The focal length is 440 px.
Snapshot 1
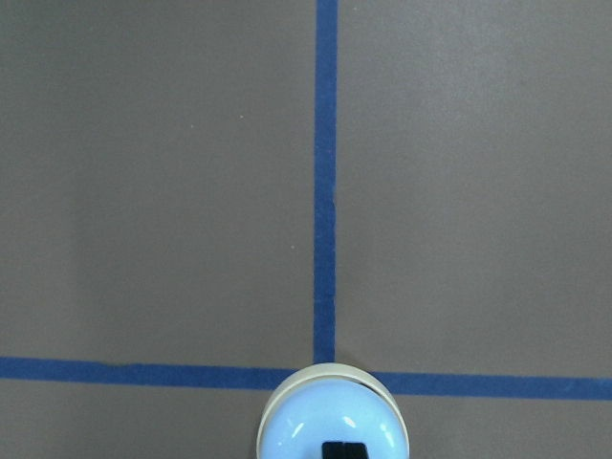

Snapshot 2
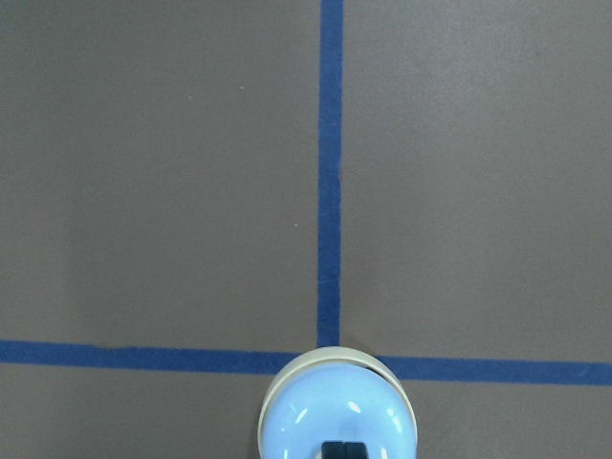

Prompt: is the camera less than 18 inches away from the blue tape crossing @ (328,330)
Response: Yes

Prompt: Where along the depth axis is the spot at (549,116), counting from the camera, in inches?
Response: Maybe 7.5 inches.

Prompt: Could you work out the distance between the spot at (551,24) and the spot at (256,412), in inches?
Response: ~8.4 inches

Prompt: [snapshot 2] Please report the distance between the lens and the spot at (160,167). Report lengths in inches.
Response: Roughly 7.7 inches.

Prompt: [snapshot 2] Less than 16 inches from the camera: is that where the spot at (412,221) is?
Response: Yes

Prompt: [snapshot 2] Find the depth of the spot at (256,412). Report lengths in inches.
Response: The spot at (256,412) sits about 7.6 inches away.

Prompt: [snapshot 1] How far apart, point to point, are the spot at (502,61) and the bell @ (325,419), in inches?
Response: That's roughly 6.9 inches.

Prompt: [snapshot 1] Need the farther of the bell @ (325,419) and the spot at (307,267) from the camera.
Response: The spot at (307,267) is further.

